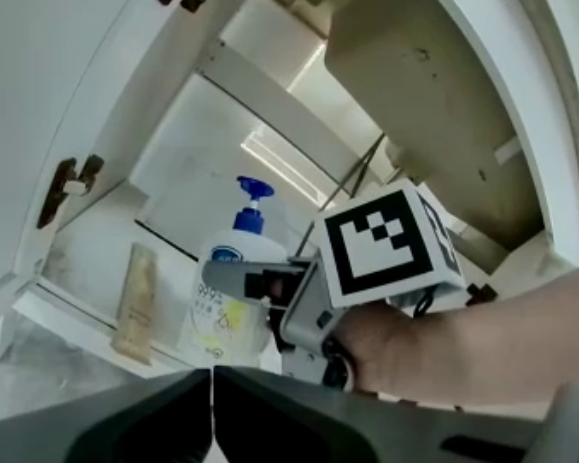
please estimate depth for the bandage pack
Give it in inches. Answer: I'd need a view that shows the bandage pack, and this one doesn't.
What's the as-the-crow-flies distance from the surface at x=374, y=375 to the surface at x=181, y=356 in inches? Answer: 8.5 inches
